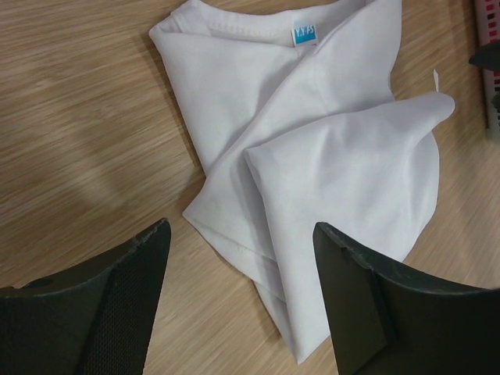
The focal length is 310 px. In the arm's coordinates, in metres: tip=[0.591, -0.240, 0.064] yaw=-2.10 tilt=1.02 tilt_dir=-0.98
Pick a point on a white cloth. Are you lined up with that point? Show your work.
White cloth: at (292, 156)
Going straight down, the gripper lands at: (213, 221)
Error right in the image ~ 0.048 m
Error up in the image ~ 0.039 m
Image right, in the arm's axes = (cos(yaw), sin(yaw)) = (cos(-2.10), sin(-2.10)) = (-0.505, -0.863)
Image up, in the arm's axes = (-sin(yaw), cos(yaw)) = (0.863, -0.505)
Move = error right * image right + error up * image up = 0.048 * (-0.505, -0.863) + 0.039 * (0.863, -0.505) = (0.009, -0.061) m
Target = tip + move = (0.591, -0.240) + (0.009, -0.061) = (0.600, -0.301) m
Distance to move = sqrt(0.009**2 + (-0.061)**2) = 0.062 m
Lined up (within 0.02 m)? 0.062 >= 0.02, so no
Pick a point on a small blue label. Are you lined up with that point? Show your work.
Small blue label: at (305, 34)
Going straight down, the gripper lands at: (213, 221)
Error right in the image ~ 0.076 m
Error up in the image ~ 0.129 m
Image right, in the arm's axes = (cos(yaw), sin(yaw)) = (cos(-2.10), sin(-2.10)) = (-0.505, -0.863)
Image up, in the arm's axes = (-sin(yaw), cos(yaw)) = (0.863, -0.505)
Move = error right * image right + error up * image up = 0.076 * (-0.505, -0.863) + 0.129 * (0.863, -0.505) = (0.073, -0.131) m
Target = tip + move = (0.591, -0.240) + (0.073, -0.131) = (0.664, -0.371) m
Distance to move = sqrt(0.073**2 + (-0.131)**2) = 0.150 m
Lined up (within 0.02 m)? 0.150 >= 0.02, so no
